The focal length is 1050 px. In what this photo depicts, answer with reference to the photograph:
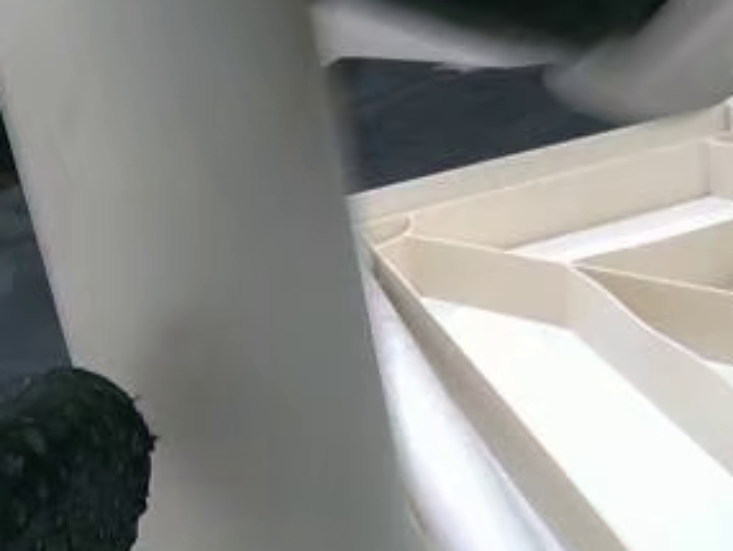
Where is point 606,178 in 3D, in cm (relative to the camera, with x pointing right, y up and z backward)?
(11.9, 4.9, -51.9)

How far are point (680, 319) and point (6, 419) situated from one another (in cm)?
36.1

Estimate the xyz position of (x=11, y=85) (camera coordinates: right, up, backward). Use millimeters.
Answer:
(-39, 21, -116)

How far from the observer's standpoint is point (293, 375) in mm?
120

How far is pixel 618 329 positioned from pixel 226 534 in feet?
1.021

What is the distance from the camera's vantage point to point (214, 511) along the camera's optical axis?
122 millimetres

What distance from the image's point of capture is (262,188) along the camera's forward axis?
113mm

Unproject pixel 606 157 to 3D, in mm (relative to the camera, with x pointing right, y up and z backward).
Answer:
(119, 59, -518)

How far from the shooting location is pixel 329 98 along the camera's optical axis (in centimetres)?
11.7

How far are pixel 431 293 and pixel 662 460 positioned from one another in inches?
6.88

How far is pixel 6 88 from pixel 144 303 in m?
0.028

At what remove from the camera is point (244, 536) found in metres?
0.123

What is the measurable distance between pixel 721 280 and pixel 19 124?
0.377 meters

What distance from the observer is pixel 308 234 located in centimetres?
11.7

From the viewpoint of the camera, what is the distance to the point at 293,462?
0.122m

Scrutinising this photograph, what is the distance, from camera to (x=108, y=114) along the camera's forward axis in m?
0.110

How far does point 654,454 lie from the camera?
355 millimetres
